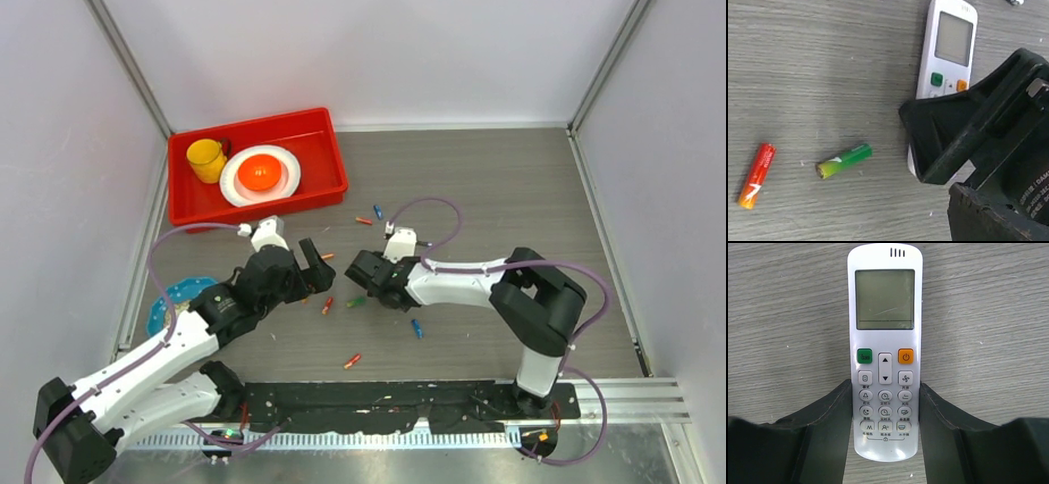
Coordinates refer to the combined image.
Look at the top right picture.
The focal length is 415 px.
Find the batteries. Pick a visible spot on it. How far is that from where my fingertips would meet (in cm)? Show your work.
Where the fingertips would meet: pixel (833, 197), depth ≈ 14.9 cm
Batteries: pixel (844, 160), depth ≈ 29.3 cm
Forward = object depth - fingertip depth = 29.3 - 14.9 = 14.4 cm
Right of the fingertips ≈ 0.4 cm
Down from the fingertips ≈ -0.8 cm
Total distance = sqrt(forward^2 + right^2 + down^2) = sqrt(14.4^2 + 0.4^2 + (-0.8)^2) = 14.4 cm
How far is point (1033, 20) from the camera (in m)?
0.398
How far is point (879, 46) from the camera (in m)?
0.313
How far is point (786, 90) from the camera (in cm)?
27.8
